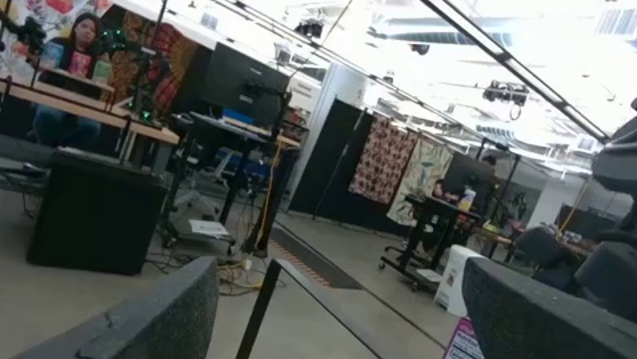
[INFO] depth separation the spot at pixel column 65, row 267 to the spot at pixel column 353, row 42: 2.7 metres
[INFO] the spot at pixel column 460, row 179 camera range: 4.4 metres
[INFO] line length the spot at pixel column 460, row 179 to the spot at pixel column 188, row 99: 2.9 metres
